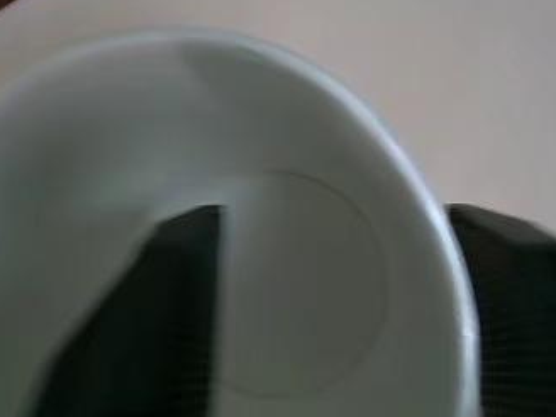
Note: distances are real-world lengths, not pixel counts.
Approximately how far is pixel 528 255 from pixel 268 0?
0.395 feet

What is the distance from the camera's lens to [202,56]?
86mm

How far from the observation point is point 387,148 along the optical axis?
7.9 centimetres

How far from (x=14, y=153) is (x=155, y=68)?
2.5 cm

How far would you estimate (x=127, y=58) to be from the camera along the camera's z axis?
87 millimetres

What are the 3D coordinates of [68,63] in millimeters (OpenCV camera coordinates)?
(-28, -19, 87)

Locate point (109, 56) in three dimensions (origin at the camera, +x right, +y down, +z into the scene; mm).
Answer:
(-22, -20, 87)

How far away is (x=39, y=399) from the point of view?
2.64 inches

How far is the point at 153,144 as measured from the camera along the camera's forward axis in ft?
0.374

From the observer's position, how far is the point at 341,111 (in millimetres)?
83

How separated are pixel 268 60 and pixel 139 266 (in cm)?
3.0

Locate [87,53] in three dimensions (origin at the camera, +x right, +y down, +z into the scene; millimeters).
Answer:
(-25, -20, 86)

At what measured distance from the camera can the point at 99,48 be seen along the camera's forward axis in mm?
86

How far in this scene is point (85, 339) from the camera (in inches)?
2.83

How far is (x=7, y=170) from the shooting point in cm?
9.6
